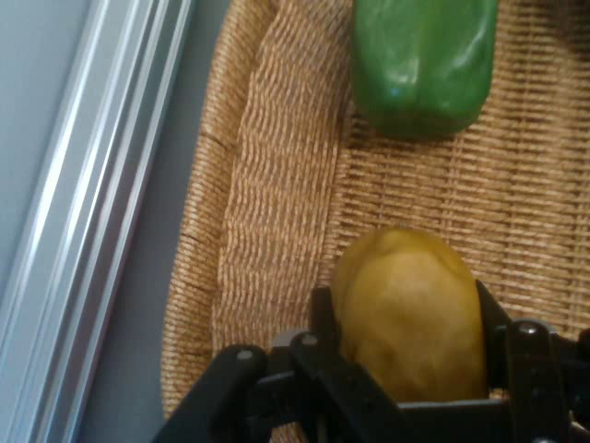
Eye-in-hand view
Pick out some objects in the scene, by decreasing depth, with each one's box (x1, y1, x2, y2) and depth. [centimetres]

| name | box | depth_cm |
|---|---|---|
| brown wicker basket | [161, 0, 590, 413] | 28.3 |
| green bell pepper | [352, 0, 498, 138] | 23.1 |

